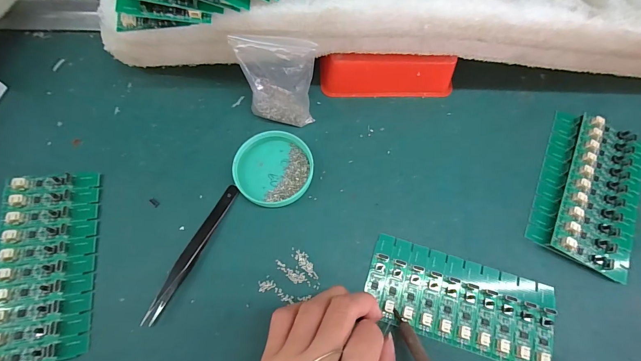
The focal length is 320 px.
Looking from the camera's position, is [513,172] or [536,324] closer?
[536,324]

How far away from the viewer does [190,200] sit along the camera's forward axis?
272 millimetres

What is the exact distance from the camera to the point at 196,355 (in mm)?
230

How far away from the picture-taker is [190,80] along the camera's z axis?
1.055 ft

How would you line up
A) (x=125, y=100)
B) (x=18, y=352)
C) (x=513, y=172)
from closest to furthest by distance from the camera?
1. (x=18, y=352)
2. (x=513, y=172)
3. (x=125, y=100)

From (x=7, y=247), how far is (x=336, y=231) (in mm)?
245

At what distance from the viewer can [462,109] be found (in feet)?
1.004

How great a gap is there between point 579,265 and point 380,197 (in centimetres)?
16.6

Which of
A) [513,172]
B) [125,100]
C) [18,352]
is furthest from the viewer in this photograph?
[125,100]

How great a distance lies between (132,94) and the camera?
31.5 centimetres

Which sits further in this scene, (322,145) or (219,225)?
(322,145)

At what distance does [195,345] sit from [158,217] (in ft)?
0.341

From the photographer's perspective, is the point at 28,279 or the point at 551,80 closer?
the point at 28,279

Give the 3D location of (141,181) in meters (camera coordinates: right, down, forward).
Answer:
(-0.153, 0.001, 0.279)

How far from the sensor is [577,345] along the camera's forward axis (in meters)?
0.232

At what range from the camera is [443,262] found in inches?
9.95

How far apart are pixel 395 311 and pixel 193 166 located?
0.677 ft

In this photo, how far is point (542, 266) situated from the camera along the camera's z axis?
0.825 ft

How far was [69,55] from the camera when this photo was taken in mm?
334

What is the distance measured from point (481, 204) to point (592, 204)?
0.291 ft

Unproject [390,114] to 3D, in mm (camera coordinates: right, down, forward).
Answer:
(68, -64, 306)

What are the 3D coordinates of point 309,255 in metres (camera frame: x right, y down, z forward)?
(-0.008, 0.059, 0.256)

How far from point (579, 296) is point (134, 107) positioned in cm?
41.5
